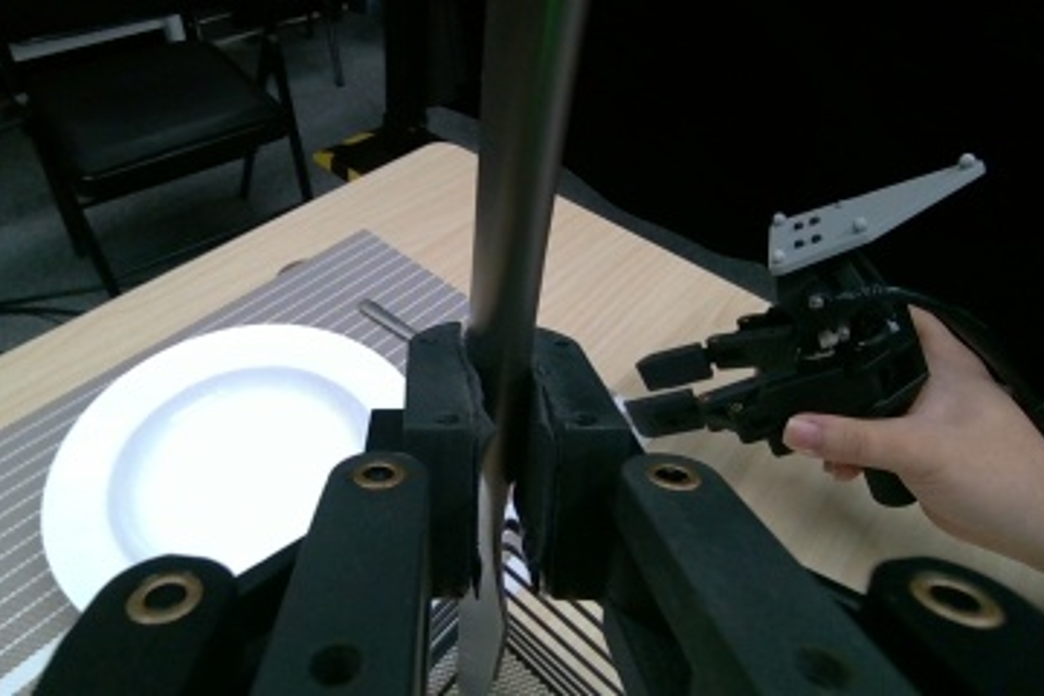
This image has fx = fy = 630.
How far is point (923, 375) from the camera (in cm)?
28.4
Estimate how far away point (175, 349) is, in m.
0.406
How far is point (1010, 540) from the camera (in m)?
0.273
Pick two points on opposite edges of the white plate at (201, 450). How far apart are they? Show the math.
Real size ~ 20.7 cm
Opposite edges: (47, 553), (378, 355)
Size in pixels = sqrt((378 - 47)**2 + (553 - 355)**2) = 386 px
